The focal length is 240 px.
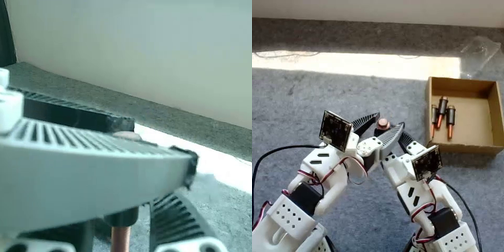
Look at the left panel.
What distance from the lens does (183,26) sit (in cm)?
44.0

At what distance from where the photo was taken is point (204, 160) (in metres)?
0.356

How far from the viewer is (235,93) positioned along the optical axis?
434 mm

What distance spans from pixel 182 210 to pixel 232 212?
220 millimetres

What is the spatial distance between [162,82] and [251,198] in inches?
11.64

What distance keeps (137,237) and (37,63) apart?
61.6 cm

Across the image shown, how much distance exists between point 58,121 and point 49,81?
1.799 ft

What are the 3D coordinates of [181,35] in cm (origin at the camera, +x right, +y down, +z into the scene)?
(10.6, -17.1, 44.7)

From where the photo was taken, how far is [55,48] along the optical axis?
2.116ft

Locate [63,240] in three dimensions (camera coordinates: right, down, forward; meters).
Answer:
(-0.020, 0.037, 0.078)

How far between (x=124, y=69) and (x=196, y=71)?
0.554ft

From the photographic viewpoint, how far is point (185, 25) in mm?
436

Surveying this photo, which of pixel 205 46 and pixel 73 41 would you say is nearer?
pixel 205 46

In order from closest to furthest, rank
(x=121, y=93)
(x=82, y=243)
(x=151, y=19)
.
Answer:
(x=82, y=243) < (x=151, y=19) < (x=121, y=93)

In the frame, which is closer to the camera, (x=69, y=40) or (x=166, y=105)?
(x=166, y=105)

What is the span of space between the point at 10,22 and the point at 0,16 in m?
0.029

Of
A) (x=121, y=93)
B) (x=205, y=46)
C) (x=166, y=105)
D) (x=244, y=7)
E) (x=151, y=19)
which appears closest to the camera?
(x=244, y=7)

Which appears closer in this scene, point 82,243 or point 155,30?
point 82,243

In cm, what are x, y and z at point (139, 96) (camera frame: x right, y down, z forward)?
(3.2, -7.0, 55.7)

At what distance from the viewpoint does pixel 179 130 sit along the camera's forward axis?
1.416 feet

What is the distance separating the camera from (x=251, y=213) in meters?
0.272

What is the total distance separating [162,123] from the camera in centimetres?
45.4

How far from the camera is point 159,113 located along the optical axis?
49.0 cm
